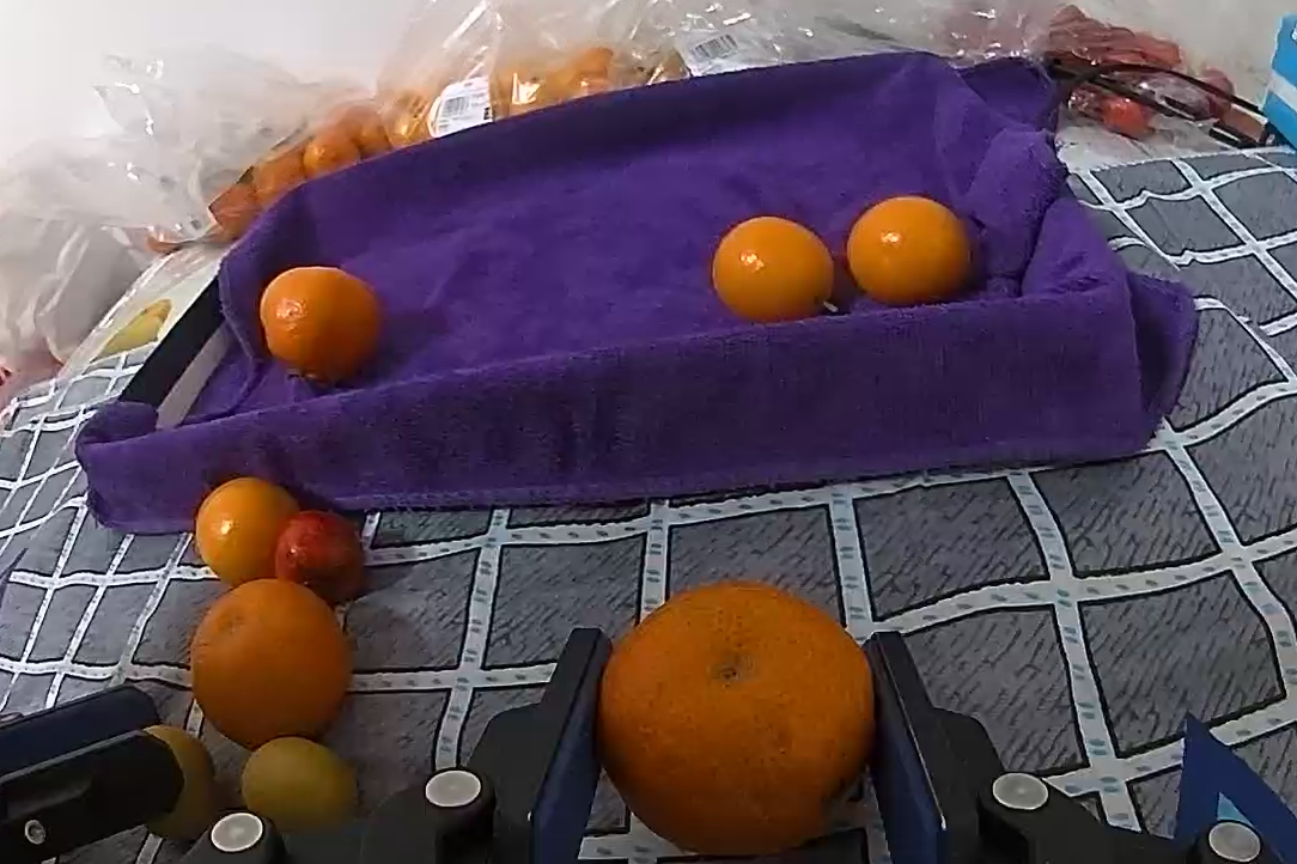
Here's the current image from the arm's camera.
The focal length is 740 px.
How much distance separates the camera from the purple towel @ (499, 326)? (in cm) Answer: 23.7 cm
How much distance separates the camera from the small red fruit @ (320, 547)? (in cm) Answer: 16.1 cm
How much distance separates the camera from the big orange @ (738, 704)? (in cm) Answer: 9.3 cm
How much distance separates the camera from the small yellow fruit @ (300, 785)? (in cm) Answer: 11.8 cm
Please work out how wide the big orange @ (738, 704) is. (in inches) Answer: 1.5 in
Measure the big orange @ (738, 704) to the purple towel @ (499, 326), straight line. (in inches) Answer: 7.2 in
